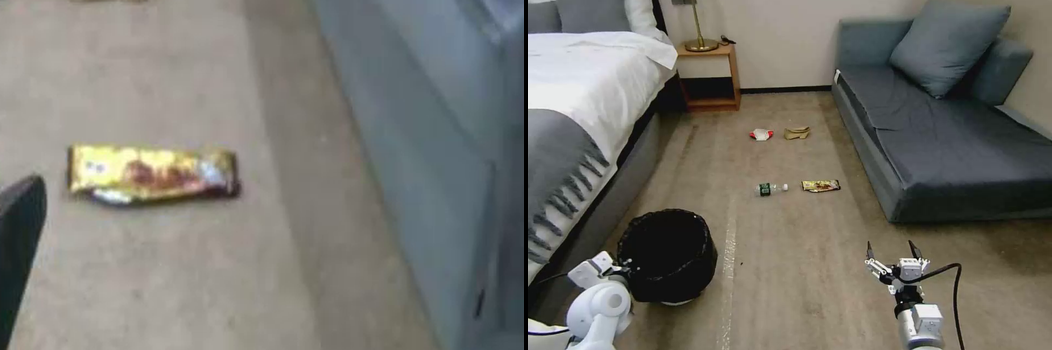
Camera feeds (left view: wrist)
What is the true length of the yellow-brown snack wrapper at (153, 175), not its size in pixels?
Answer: about 200 mm
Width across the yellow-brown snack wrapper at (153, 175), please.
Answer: about 64 mm
